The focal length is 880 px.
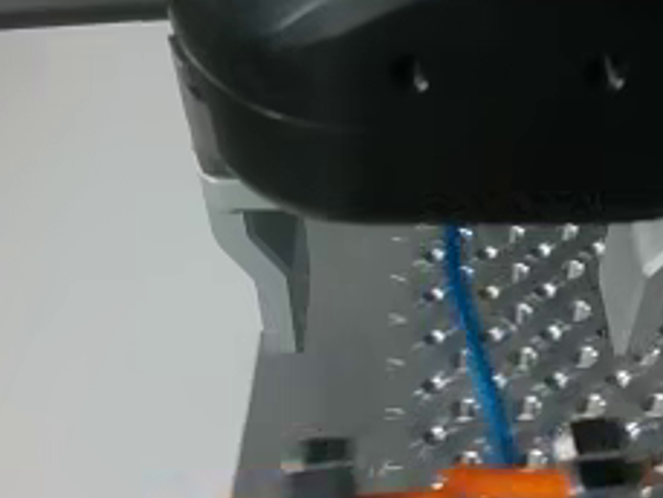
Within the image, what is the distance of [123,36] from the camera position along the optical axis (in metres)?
0.545

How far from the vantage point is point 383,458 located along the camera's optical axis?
0.889ft

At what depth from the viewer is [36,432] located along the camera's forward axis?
13.32 inches

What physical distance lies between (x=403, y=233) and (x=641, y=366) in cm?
10.5

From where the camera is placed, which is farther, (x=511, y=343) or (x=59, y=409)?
(x=59, y=409)

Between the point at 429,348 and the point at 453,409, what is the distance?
0.086 ft

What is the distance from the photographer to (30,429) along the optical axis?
1.117 feet

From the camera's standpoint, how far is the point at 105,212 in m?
0.424

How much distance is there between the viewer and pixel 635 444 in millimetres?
262

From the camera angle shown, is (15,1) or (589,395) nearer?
(589,395)

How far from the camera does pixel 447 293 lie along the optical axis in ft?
1.034

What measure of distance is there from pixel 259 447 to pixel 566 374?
103mm

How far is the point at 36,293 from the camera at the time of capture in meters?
0.393

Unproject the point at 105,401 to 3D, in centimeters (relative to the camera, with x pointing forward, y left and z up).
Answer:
(34.4, 8.7, -5.9)

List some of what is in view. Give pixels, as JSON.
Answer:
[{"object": "blue cable", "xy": [482, 360]}]

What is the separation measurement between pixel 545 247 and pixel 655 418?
0.082m

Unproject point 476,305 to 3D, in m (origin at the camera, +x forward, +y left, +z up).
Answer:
(0.310, -0.052, -0.020)

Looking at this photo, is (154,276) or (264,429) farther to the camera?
(154,276)
